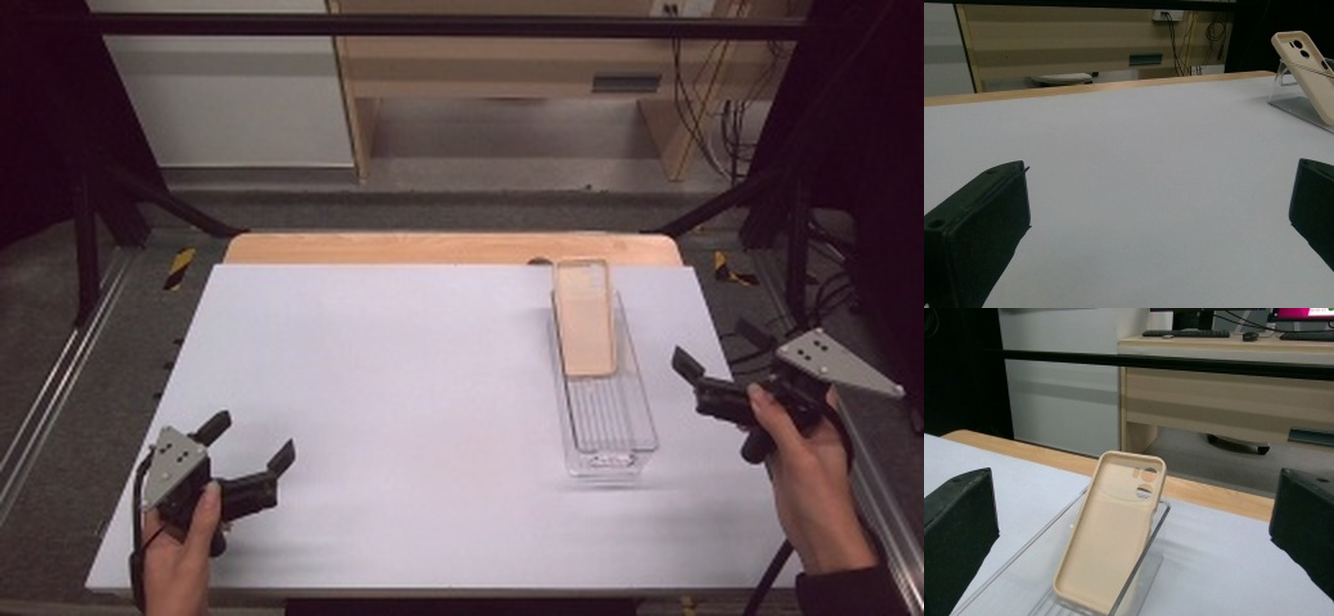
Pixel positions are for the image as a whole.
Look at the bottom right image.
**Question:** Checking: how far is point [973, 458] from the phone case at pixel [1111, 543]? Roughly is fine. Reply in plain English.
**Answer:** roughly 0.4 m

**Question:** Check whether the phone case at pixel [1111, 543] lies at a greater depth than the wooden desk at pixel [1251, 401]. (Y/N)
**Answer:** N

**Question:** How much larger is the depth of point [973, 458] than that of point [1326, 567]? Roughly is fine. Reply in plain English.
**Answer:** Around 0.5 m deeper.

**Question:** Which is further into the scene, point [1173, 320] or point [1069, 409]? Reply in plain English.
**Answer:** I'd go with point [1173, 320].

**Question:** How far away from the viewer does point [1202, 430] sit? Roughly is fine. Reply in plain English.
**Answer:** Maybe 1.5 m.

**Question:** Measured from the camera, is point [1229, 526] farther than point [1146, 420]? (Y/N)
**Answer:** N

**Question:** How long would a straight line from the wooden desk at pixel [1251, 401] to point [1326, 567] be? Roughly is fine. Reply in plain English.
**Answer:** About 1.4 m, straight-line.

